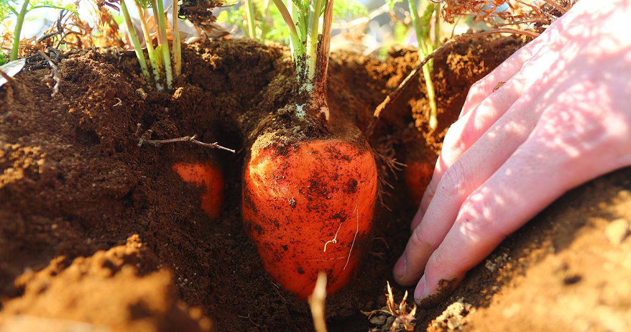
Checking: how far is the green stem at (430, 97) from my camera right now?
It's about 19.9 cm away.
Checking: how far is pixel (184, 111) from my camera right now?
It's about 16.9 cm away.
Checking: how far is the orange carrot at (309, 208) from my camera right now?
It's about 15.1 cm away.
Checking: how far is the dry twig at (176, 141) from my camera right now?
It's about 16.1 cm away.
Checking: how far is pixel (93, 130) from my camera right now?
It's about 14.1 cm away.
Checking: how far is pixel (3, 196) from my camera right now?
It's about 11.0 cm away.
